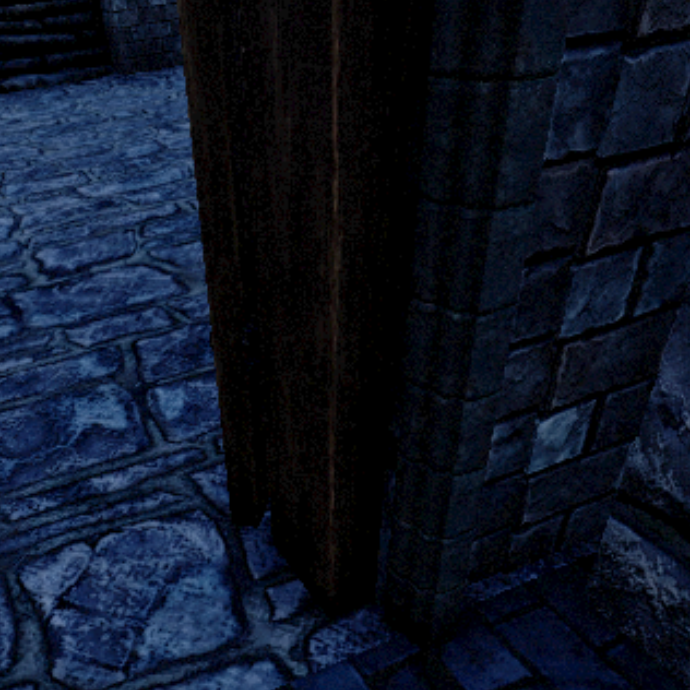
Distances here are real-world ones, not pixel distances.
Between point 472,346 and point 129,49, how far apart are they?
10.6m

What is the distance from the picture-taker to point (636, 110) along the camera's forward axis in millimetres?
1512

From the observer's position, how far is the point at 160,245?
14.6ft

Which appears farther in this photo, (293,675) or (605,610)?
(605,610)

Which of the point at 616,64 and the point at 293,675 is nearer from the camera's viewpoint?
the point at 616,64

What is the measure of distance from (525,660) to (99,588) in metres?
1.19

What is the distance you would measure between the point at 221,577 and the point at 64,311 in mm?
2196

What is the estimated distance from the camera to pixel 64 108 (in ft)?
28.5

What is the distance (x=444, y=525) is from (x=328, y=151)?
2.70ft

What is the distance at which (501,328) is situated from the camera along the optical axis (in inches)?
54.6

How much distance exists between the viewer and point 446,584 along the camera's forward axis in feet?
5.49

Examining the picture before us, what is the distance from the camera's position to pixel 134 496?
7.49ft

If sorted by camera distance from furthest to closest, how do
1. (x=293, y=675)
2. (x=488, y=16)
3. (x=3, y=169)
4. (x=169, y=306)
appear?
(x=3, y=169)
(x=169, y=306)
(x=293, y=675)
(x=488, y=16)

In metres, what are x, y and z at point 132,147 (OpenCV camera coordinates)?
(-2.03, -1.80, 6.76)

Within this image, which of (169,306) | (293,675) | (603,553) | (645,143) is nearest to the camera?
(645,143)

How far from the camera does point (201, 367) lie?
3085mm

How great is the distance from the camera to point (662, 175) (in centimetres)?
163

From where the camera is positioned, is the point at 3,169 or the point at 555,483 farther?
the point at 3,169

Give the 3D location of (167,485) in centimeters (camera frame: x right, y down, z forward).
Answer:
(-62, 49, 234)

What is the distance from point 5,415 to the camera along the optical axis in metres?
2.73

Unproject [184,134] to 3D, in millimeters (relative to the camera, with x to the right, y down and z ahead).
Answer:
(-1605, -1975, 7116)

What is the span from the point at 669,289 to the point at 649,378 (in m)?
0.25

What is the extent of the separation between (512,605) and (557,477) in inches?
14.6
